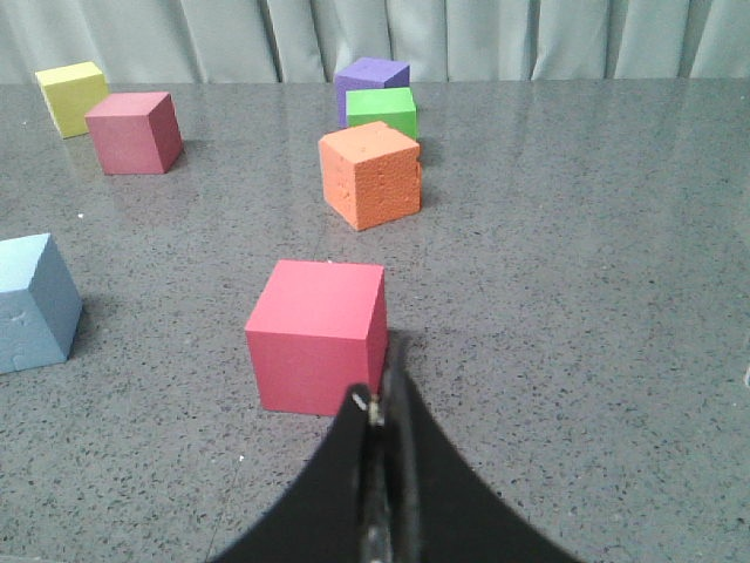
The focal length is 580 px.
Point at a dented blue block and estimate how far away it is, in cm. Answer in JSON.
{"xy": [36, 299], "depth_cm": 33.3}
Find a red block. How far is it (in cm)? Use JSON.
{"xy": [318, 334], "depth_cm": 27.9}
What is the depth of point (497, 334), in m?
0.359
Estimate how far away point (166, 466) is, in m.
0.294
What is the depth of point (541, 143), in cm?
57.9
